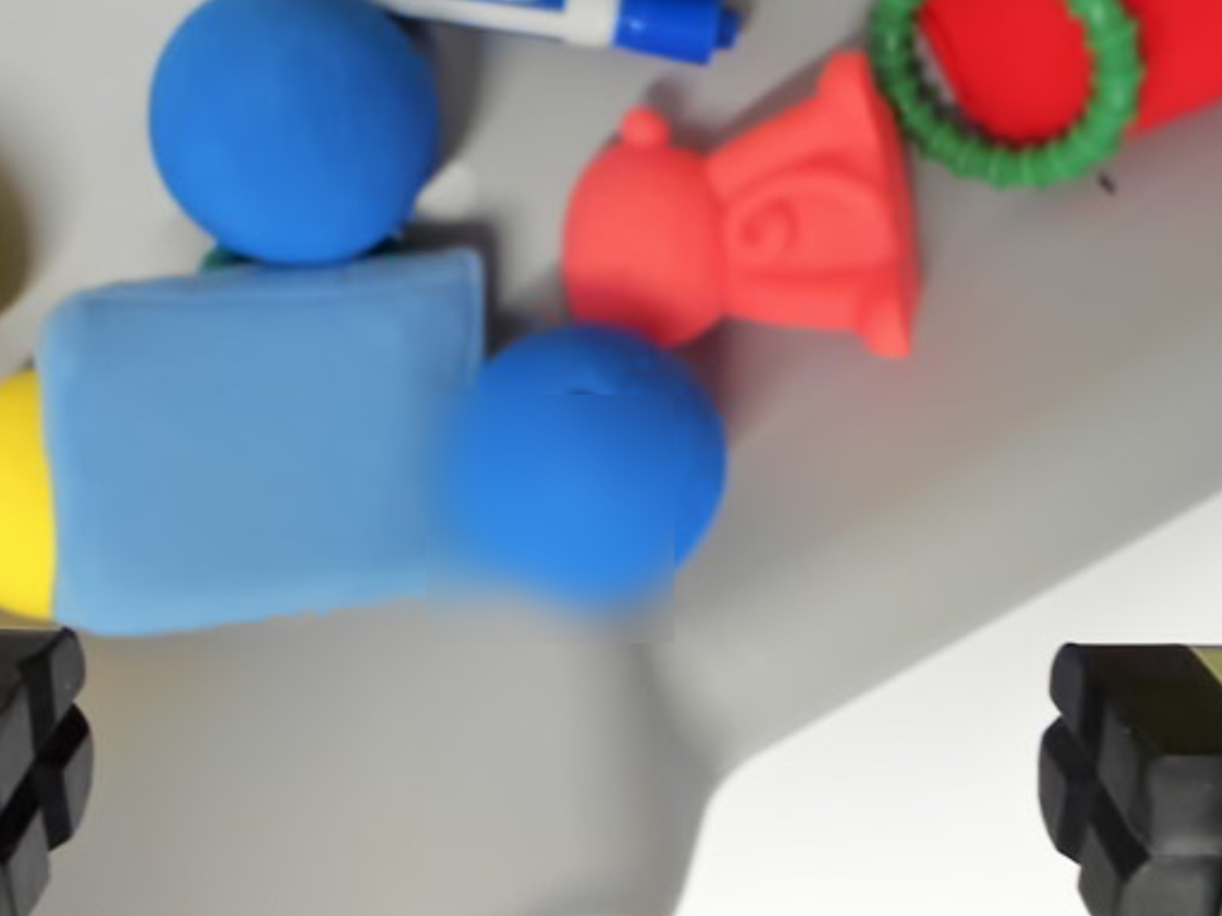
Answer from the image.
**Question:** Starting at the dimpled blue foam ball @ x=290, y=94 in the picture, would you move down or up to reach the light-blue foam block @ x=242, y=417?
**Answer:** down

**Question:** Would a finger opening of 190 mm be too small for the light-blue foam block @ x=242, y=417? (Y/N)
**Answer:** N.

